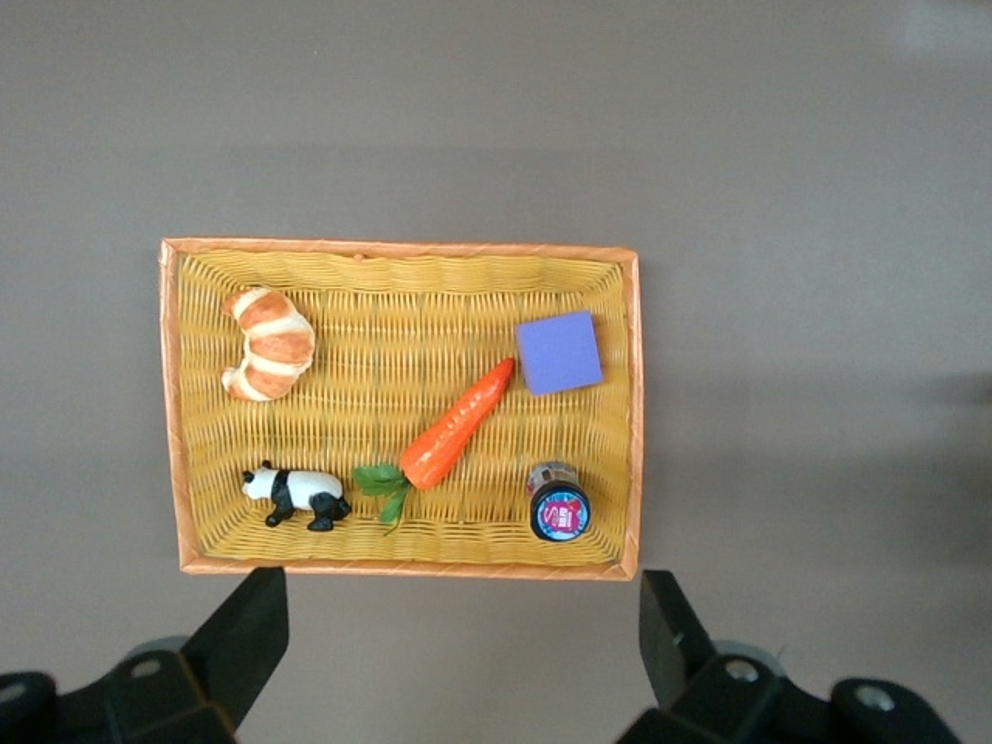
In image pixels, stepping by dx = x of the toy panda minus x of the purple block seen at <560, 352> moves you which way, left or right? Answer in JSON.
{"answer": "left"}
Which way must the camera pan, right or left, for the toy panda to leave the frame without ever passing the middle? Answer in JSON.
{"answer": "right"}
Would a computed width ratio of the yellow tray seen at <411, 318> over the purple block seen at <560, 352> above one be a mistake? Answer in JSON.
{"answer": "no"}
